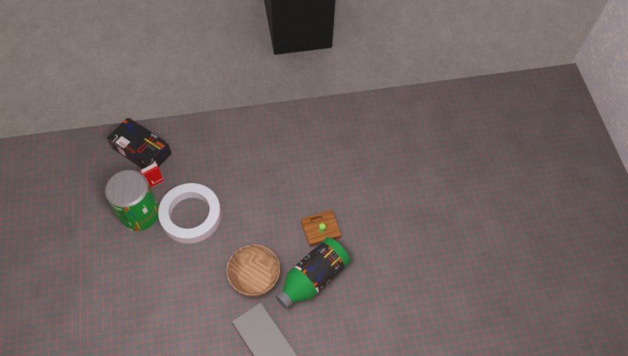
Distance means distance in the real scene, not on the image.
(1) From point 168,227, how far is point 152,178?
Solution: Roughly 10.6 centimeters.
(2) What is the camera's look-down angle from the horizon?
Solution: Roughly 61°.
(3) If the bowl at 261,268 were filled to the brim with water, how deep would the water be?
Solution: Roughly 4.0 centimeters.
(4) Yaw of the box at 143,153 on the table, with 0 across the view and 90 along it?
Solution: Roughly 35°.
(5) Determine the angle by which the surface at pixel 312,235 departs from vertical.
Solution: Roughly 90°.
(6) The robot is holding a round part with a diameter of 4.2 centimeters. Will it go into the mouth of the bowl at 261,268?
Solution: Yes.
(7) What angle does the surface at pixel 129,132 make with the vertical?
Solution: Roughly 90°.
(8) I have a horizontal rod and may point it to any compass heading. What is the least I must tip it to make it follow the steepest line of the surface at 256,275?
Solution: Roughly 0°.
